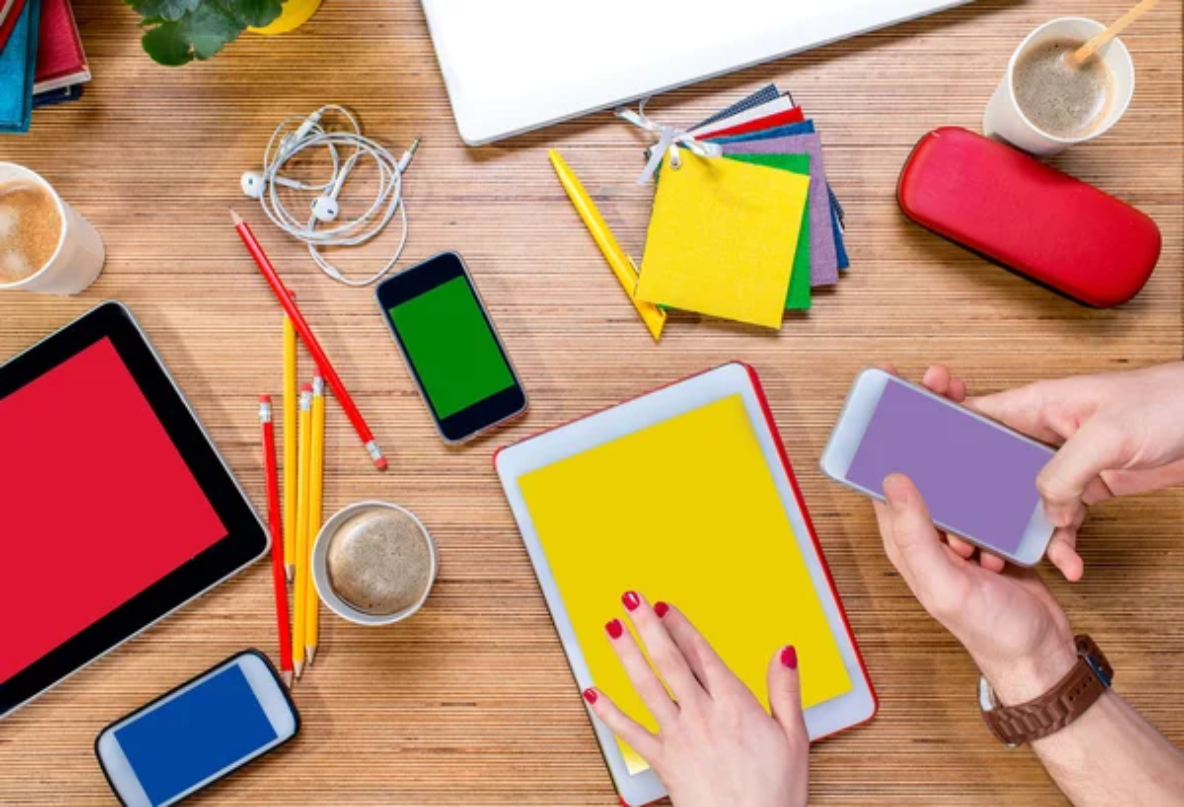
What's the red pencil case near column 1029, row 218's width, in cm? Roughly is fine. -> 7
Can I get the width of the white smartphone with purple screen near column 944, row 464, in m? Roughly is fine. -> 0.06
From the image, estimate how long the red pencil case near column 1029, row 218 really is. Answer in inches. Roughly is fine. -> 7
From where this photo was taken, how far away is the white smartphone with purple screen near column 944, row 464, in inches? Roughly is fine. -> 28
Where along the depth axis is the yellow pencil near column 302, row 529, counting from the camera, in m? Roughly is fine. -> 0.73
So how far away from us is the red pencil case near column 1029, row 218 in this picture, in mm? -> 726
